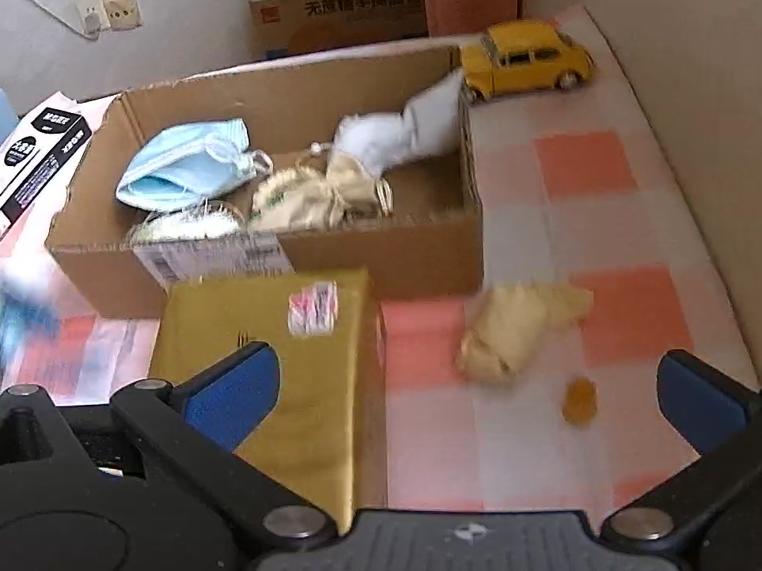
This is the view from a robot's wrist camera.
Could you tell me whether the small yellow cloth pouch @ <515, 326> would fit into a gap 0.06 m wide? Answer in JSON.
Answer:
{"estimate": true}
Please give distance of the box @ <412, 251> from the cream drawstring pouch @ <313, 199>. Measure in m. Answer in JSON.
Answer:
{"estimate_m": 0.063}
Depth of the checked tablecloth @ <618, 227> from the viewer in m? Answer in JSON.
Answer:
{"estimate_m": 0.328}
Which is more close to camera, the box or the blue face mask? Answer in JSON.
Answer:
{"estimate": "box"}
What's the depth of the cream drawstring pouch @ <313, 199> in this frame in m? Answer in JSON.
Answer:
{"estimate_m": 0.292}
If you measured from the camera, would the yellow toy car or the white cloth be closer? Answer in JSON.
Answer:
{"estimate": "white cloth"}
